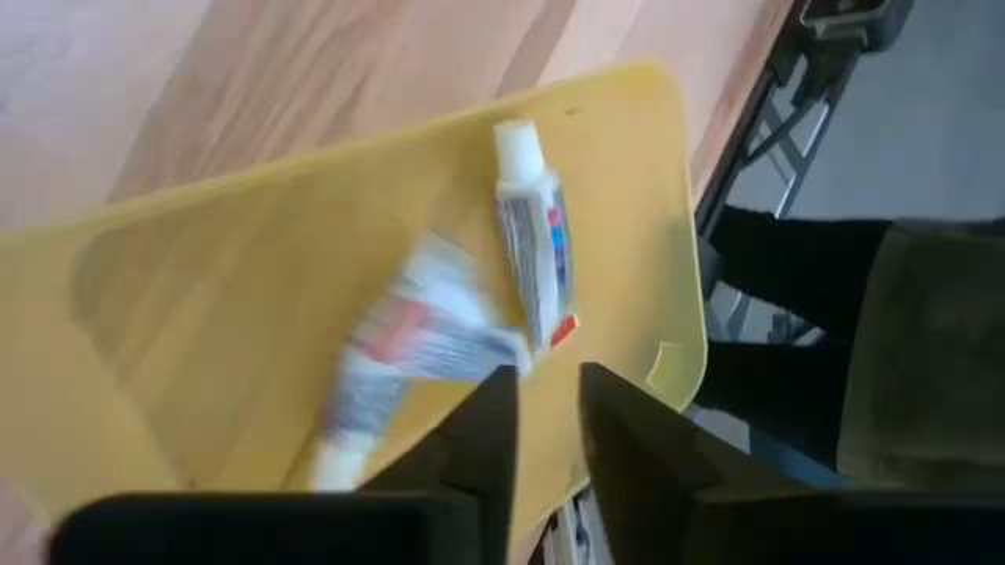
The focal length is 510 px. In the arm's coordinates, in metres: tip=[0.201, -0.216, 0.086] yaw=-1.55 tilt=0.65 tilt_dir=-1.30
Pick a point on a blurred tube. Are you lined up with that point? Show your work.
Blurred tube: pixel (393, 353)
Spot straight below the gripper: (375, 297)
Gap right in the image ≈ 0.002 m
Gap up in the image ≈ -0.020 m
Image right, in the arm's axes = (cos(yaw), sin(yaw)) = (cos(-1.55), sin(-1.55)) = (0.021, -1.000)
Image up, in the arm's axes = (-sin(yaw), cos(yaw)) = (1.000, 0.021)
Move = gap right × image right + gap up × image up = 0.002 × (0.021, -1.000) + (-0.020) × (1.000, 0.021) = (-0.020, -0.002) m
New position = tip + move = (0.201, -0.216) + (-0.020, -0.002) = (0.181, -0.218) m
Distance to move = √((-0.020)² + (-0.002)²) = 0.02010 m
Lined up (within 0.02 m)? 0.02010 ≥ 0.02, so no
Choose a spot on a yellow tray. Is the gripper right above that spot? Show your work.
Yellow tray: pixel (630, 142)
Spot straight below the gripper: (375, 297)
Gap right in the image ≈ 0.131 m
Gap up in the image ≈ 0.060 m
Image right, in the arm's axes = (cos(yaw), sin(yaw)) = (cos(-1.55), sin(-1.55)) = (0.021, -1.000)
Image up, in the arm's axes = (-sin(yaw), cos(yaw)) = (1.000, 0.021)
Move = gap right × image right + gap up × image up = 0.131 × (0.021, -1.000) + 0.060 × (1.000, 0.021) = (0.063, -0.130) m
New position = tip + move = (0.201, -0.216) + (0.063, -0.130) = (0.264, -0.346) m
Distance to move = √(0.063² + (-0.130)²) = 0.144 m
Lined up (within 0.02 m)? 0.144 ≥ 0.02, so no
